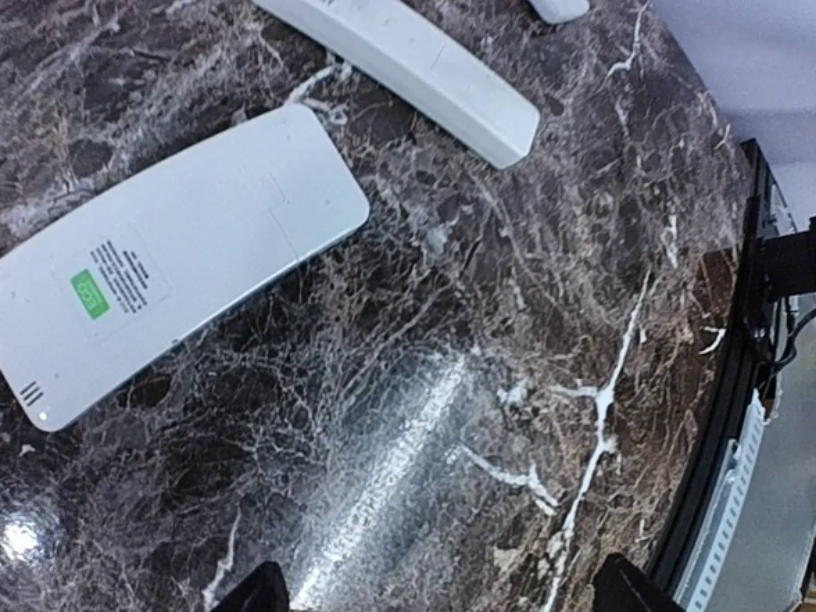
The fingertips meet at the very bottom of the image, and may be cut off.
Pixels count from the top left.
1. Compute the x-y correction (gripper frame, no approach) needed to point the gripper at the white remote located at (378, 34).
left: 2.6 centimetres and up: 13.3 centimetres
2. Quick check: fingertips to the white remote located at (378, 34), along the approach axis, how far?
14.8 centimetres
